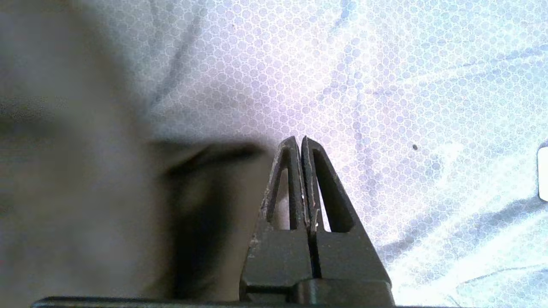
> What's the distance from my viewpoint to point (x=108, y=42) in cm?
21.3
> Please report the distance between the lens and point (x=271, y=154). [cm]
22.1
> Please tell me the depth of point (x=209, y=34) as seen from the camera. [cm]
21.2
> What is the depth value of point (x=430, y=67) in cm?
21.6
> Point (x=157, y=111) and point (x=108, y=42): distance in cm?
6.4
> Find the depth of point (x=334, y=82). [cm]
21.8
